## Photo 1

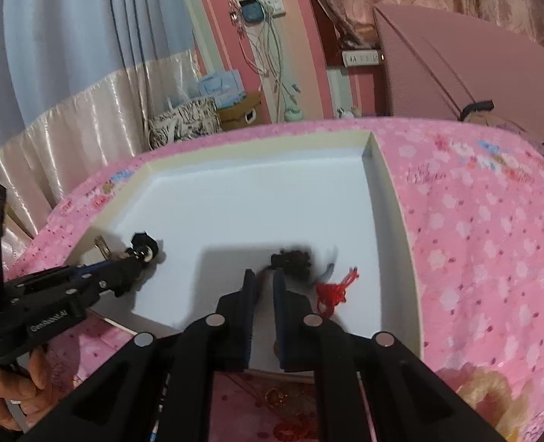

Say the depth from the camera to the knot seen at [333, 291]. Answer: The depth is 134 mm.
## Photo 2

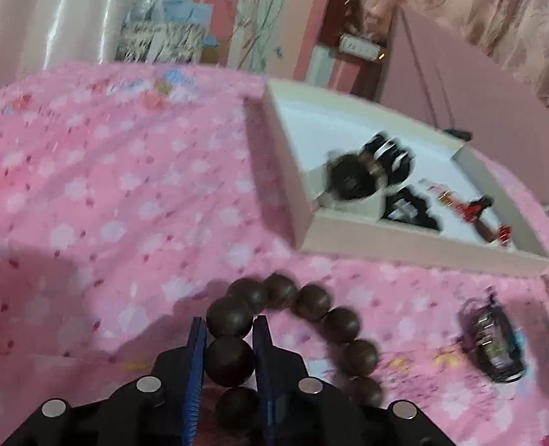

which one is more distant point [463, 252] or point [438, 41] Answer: Point [438, 41] is further away.
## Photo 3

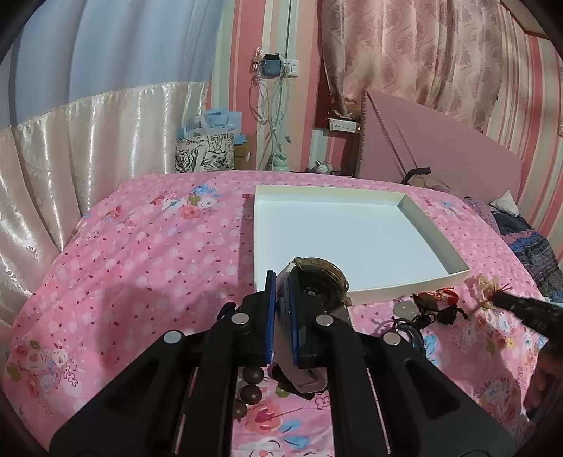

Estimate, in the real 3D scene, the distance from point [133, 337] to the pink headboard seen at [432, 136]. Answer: They're about 1456 mm apart.
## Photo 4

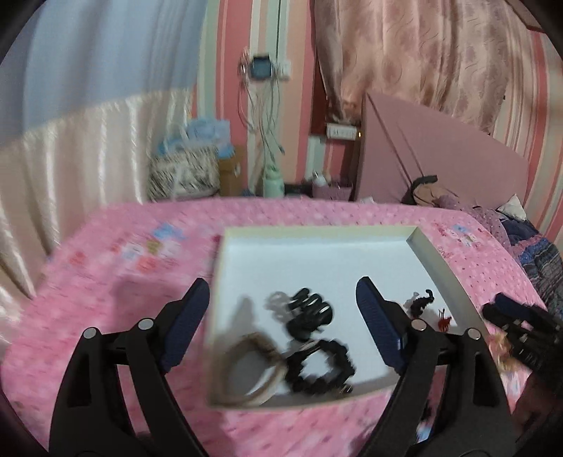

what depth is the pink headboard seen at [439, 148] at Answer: Roughly 890 mm from the viewpoint.
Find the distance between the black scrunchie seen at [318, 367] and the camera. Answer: Roughly 179 mm.
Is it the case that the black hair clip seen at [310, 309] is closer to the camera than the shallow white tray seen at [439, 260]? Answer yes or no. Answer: yes
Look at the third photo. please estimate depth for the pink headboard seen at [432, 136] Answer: I'd say 968 mm.
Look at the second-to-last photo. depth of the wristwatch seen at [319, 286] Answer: 122 mm, roughly.
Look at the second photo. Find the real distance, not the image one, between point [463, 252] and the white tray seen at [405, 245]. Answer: They're about 63 mm apart.
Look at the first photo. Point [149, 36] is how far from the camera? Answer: Roughly 553 mm from the viewpoint.
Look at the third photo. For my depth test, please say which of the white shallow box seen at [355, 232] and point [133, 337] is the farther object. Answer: It's the white shallow box seen at [355, 232].
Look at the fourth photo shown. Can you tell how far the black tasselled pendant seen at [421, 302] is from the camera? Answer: The black tasselled pendant seen at [421, 302] sits about 224 mm away.
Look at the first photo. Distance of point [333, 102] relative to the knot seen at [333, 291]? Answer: Roughly 954 mm in a straight line.
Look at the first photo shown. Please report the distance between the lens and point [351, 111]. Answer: 863 mm from the camera.
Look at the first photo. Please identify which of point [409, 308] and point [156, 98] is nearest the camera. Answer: Point [409, 308] is closer to the camera.
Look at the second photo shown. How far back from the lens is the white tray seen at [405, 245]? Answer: Estimated at 196 mm.
